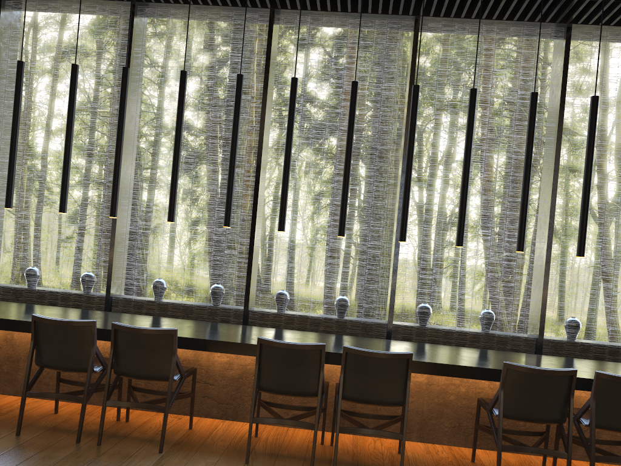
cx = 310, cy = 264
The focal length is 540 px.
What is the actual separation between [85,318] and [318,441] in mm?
2227

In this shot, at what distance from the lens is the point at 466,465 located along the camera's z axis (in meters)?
3.86

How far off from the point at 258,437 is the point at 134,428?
3.06 feet

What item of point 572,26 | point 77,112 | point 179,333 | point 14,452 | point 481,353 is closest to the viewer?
point 14,452

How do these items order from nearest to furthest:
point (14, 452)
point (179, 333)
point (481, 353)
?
point (14, 452) → point (179, 333) → point (481, 353)

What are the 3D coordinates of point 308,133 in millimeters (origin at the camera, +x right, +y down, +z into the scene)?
(-53, -4536, 18596)

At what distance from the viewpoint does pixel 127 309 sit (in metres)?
5.78

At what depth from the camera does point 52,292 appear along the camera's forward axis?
19.2ft

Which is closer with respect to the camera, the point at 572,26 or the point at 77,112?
the point at 572,26

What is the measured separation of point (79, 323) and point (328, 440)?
2015 mm

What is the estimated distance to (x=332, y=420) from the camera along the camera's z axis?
4.33 meters

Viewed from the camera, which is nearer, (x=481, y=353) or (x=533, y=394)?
(x=533, y=394)

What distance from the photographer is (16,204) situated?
5872 mm

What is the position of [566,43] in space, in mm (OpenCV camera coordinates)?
(2545, -2203, 5344)

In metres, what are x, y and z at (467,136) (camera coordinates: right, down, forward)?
(1.25, -1.02, 4.27)

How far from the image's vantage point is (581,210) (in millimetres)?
4206

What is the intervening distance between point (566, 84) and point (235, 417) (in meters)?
4.49

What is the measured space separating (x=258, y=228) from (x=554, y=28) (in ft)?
11.9

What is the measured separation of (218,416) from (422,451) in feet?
5.41

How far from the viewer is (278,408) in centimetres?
436

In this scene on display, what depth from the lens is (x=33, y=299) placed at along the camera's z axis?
5.85m

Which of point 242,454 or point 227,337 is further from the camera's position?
point 227,337

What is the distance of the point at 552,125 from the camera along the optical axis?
541 cm
